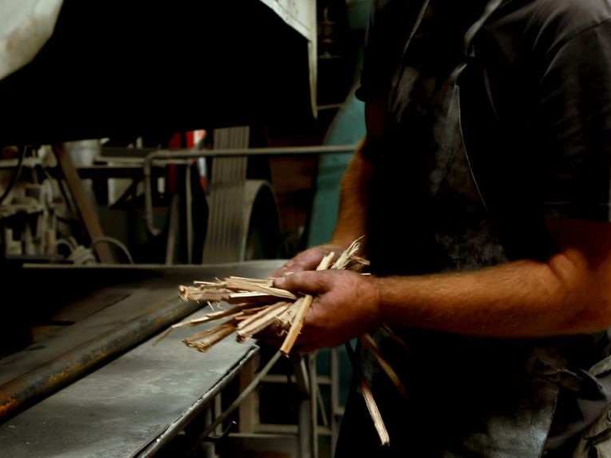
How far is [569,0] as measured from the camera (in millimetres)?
1210

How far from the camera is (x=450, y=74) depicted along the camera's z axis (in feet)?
4.73

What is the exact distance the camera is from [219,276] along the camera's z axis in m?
2.89

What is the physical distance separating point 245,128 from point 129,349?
11.1 feet

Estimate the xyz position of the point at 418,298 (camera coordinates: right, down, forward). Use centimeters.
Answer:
(23, 14, 127)

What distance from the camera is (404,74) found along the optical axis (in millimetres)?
1589

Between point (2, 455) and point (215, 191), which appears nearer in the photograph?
point (2, 455)

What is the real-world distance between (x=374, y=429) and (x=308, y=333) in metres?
0.56

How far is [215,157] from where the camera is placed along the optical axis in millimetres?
4575

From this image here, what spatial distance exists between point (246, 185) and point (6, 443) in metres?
3.87

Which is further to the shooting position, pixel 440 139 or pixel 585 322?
pixel 440 139

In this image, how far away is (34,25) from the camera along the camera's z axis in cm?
100

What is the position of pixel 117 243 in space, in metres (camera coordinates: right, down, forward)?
(-1.52, 0.11, 4.93)

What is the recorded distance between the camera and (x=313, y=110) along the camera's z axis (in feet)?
9.36

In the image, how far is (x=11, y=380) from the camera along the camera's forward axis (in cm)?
146

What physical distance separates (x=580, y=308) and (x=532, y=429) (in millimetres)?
339

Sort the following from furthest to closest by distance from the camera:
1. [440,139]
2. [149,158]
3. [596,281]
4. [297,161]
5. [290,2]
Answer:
[297,161]
[149,158]
[290,2]
[440,139]
[596,281]

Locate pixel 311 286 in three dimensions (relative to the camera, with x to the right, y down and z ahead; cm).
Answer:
(1, 12, 125)

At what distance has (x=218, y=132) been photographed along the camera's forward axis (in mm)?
5001

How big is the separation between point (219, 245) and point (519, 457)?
360 centimetres

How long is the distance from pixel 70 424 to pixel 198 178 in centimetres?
427

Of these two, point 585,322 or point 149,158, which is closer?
point 585,322

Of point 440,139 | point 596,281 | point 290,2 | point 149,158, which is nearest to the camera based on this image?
point 596,281
